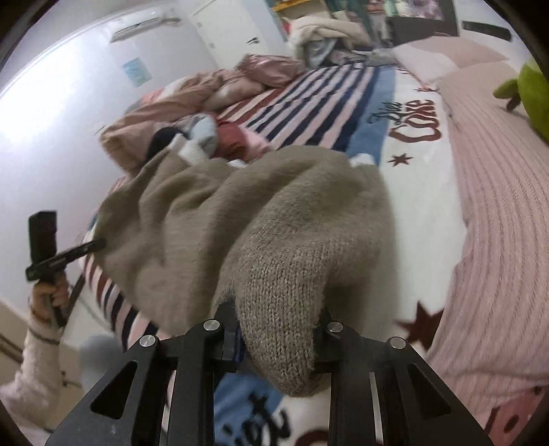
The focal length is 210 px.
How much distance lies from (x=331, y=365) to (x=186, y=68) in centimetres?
351.1

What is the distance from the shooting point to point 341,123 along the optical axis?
15.89 inches

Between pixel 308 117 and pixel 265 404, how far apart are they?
0.589 metres

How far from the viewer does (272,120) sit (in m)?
0.568

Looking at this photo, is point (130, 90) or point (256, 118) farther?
point (130, 90)

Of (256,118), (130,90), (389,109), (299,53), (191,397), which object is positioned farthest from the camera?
(130,90)

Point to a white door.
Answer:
[226,34]

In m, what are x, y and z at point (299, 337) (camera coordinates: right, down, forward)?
(0.011, 0.039, 0.072)

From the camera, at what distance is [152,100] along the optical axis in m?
0.934

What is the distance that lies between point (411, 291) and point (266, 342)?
158 mm

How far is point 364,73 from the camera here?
62.2 cm

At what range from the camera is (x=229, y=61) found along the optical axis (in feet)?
8.250

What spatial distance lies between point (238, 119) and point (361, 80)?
49.8 centimetres

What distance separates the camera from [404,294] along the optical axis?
0.160 metres

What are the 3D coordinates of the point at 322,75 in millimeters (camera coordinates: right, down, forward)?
(254, -758, 782)

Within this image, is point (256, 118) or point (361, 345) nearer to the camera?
point (361, 345)

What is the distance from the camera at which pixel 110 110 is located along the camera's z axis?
5.161ft

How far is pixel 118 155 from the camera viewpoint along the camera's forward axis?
61.5 centimetres
